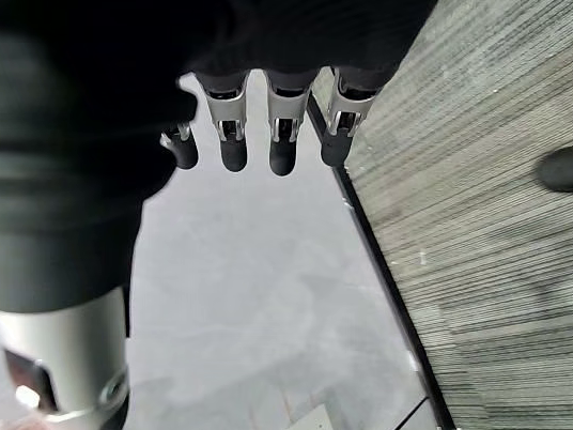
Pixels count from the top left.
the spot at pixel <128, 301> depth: 0.074 m.
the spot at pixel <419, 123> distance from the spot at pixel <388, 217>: 0.211 m.
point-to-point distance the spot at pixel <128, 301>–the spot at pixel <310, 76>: 0.102 m.
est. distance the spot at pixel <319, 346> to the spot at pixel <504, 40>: 0.634 m.
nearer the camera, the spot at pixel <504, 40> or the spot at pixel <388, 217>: The spot at pixel <504, 40>.
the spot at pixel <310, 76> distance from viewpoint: 0.131 m.
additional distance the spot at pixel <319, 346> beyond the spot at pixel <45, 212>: 0.504 m.
